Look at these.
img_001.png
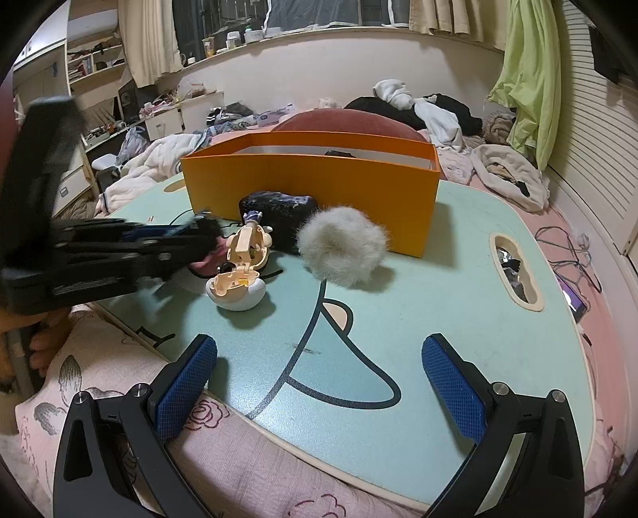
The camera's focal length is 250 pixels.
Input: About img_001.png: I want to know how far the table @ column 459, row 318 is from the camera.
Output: 12.7 centimetres.
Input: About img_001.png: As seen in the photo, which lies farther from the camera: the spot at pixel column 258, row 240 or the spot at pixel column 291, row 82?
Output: The spot at pixel column 291, row 82.
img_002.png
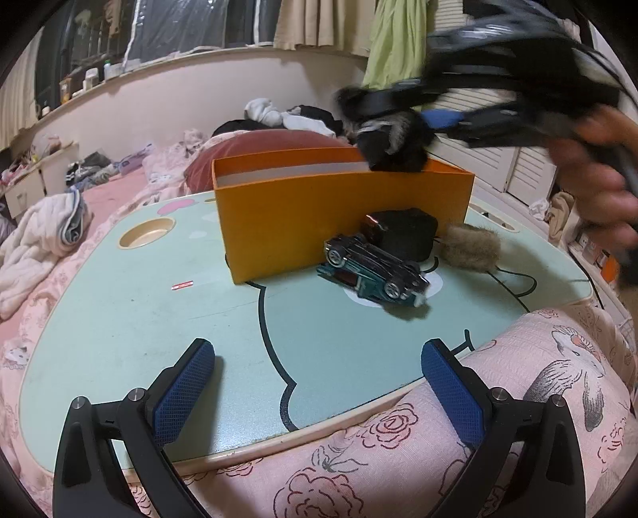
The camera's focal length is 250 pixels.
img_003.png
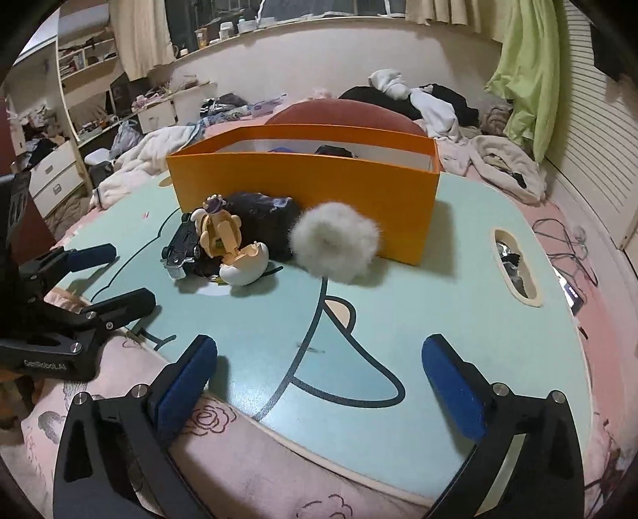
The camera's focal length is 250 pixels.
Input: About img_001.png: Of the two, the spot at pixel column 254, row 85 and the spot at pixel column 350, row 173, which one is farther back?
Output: The spot at pixel column 254, row 85.
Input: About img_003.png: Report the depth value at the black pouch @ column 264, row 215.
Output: 15.2 centimetres.
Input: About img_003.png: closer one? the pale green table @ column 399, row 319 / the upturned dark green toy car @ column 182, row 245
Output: The pale green table.
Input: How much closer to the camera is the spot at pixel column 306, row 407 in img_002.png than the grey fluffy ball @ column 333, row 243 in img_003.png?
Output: 4.8 centimetres.
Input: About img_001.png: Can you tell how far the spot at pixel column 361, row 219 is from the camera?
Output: 15.0 centimetres.
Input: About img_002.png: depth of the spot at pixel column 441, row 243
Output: 19.4 centimetres.
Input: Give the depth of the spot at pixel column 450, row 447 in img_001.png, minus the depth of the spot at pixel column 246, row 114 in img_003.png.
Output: -116.8 centimetres.
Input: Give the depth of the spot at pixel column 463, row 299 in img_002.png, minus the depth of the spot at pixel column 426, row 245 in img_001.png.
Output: -3.0 centimetres.
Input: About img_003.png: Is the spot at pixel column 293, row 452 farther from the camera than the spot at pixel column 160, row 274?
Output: No.
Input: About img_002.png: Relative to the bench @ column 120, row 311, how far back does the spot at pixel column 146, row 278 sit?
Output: 3.2 centimetres.
